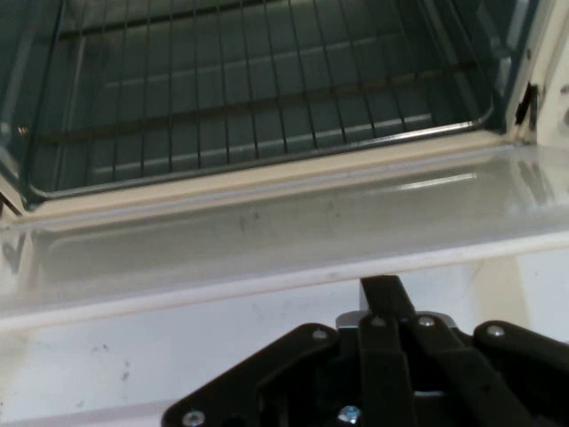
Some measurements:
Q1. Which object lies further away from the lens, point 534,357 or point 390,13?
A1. point 390,13

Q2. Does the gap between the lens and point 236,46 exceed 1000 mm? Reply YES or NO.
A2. NO.

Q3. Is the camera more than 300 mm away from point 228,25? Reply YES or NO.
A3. YES.

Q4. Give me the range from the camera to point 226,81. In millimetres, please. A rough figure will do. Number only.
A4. 449

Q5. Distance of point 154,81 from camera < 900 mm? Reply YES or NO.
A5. YES.

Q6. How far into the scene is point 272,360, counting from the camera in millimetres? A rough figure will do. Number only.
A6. 123

